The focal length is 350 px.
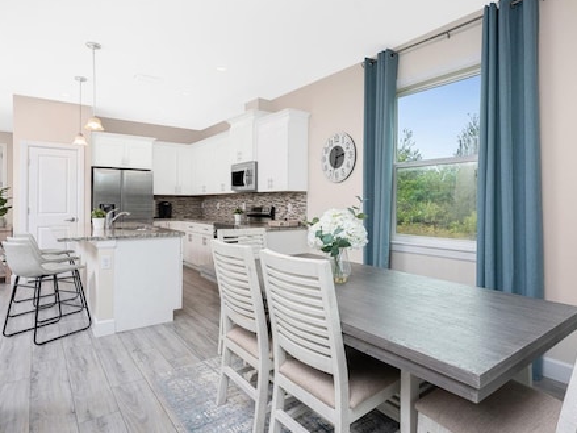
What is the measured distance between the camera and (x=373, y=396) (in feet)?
4.82

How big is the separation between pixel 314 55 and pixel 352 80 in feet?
1.77

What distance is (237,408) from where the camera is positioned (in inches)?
84.5

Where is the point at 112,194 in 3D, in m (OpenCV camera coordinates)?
(-2.90, -0.39, 6.00)

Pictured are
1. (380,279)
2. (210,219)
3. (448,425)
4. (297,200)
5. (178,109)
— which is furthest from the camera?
(210,219)

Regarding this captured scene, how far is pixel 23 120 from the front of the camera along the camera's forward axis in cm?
520

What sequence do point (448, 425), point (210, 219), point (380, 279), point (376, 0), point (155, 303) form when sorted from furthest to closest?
point (210, 219) → point (155, 303) → point (376, 0) → point (380, 279) → point (448, 425)

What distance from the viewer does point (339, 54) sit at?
358 cm

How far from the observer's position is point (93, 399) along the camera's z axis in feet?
7.47

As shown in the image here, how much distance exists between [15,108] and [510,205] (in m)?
6.25

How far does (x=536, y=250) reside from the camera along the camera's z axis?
2.33 meters

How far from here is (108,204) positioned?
19.6 ft

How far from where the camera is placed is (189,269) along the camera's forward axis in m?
6.22

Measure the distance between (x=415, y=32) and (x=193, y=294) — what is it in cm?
393

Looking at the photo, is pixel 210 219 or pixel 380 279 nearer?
pixel 380 279

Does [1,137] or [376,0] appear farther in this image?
[1,137]

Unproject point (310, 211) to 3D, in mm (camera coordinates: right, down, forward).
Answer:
(309, -79, 4555)

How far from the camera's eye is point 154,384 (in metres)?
2.44

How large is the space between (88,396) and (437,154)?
10.7ft

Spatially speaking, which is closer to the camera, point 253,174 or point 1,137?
point 253,174

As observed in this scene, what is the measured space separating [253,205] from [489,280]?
3923 millimetres

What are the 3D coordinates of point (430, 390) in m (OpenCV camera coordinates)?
(0.61, 0.73, 1.49)

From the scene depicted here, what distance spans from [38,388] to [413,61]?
12.9 ft
